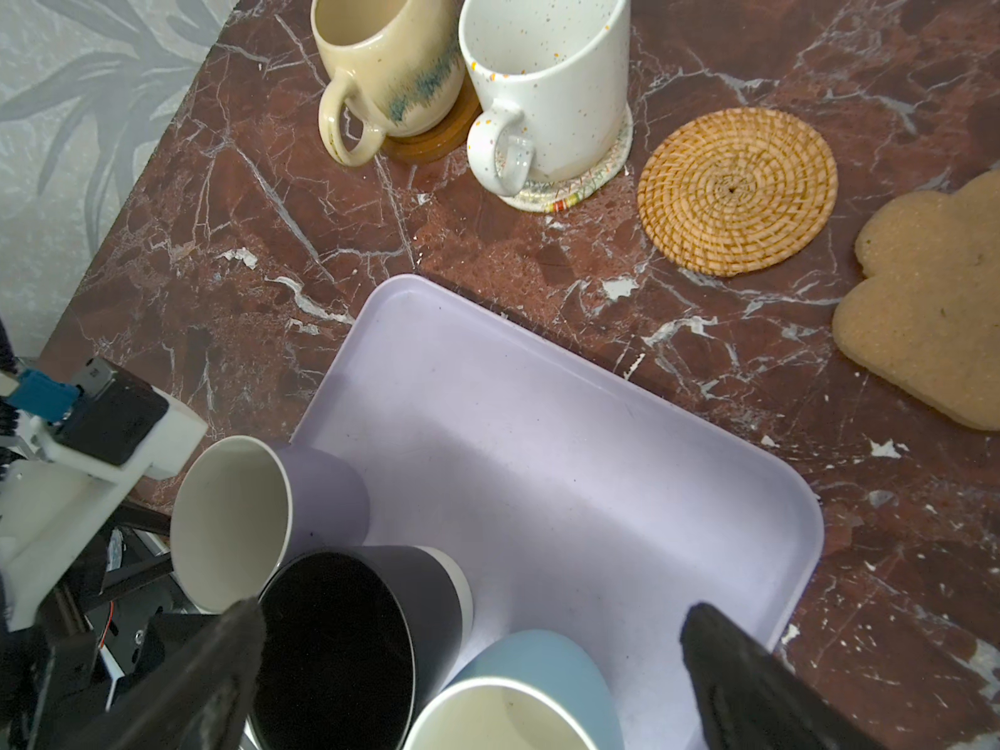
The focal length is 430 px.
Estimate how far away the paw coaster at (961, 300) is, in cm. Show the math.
Physical size ≈ 11.4 cm
Edges: (957, 191), (957, 422)
Apparent size = 422 − 191 = 231 px
Depth = focal length × physical size ÷ apparent size = 430 × 11.4 ÷ 231 = 21.2 cm
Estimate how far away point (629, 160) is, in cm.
29.5
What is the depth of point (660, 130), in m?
0.292
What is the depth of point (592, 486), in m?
0.256
